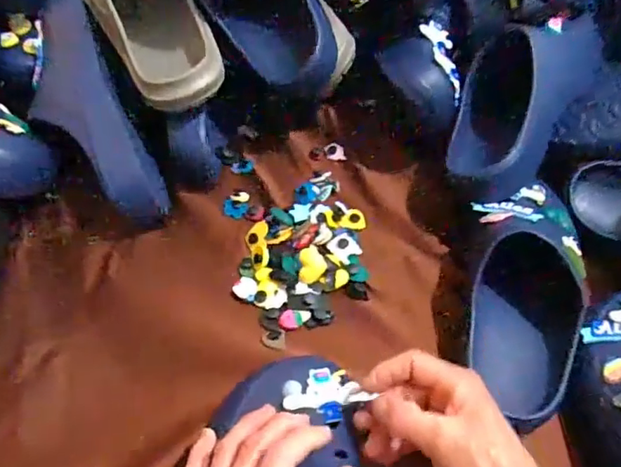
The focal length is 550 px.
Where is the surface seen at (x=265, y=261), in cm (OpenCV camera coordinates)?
(-4.4, 2.7, 53.2)

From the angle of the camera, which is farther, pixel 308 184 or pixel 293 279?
pixel 308 184

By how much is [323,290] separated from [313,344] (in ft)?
0.185

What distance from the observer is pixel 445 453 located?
1.088 feet

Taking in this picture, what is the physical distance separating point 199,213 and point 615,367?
414 millimetres

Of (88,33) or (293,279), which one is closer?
(293,279)

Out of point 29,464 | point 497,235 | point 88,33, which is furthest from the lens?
point 88,33

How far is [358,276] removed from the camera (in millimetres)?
540

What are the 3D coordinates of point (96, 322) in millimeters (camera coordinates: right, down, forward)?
(-198, 82, 509)

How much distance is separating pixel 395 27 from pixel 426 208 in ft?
0.686

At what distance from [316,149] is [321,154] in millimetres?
10

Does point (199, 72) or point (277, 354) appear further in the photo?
point (199, 72)

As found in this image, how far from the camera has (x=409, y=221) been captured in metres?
0.599

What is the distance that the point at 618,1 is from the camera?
23.89 inches

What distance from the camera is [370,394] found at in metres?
0.382

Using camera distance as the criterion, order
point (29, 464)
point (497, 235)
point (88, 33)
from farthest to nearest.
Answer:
point (88, 33), point (497, 235), point (29, 464)

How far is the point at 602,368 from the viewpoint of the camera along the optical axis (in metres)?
0.441

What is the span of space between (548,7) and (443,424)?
19.33 inches

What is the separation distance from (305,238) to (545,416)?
263mm

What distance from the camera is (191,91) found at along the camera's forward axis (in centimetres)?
54.4

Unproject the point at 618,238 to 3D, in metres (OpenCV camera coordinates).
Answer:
(0.316, 0.005, 0.563)

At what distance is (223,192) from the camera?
613mm

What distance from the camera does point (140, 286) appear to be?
1.758ft
